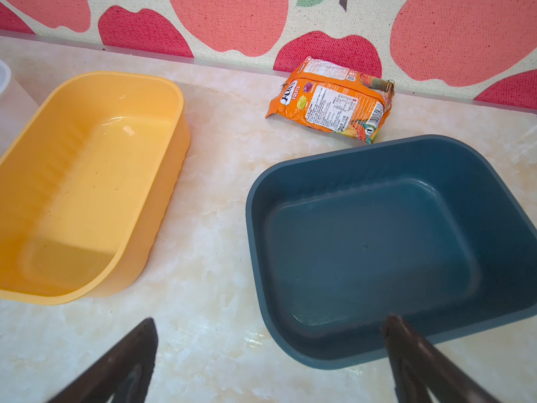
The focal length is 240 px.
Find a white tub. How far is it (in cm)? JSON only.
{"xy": [0, 111], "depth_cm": 28.8}
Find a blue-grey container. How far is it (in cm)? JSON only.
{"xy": [387, 228], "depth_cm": 26.8}
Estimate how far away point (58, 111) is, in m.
0.283
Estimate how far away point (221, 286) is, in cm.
24.5
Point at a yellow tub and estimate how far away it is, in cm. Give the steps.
Pixel: (49, 238)
Edges: (25, 301), (111, 72)
Size in pixels = √((111 - 25)² + (301 - 72)²) = 245 px
Physical size ≈ 25.0 cm
Distance = focal length × physical size / size in pixels = 240 × 25.0 / 245 = 24.5 cm
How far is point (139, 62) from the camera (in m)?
0.405
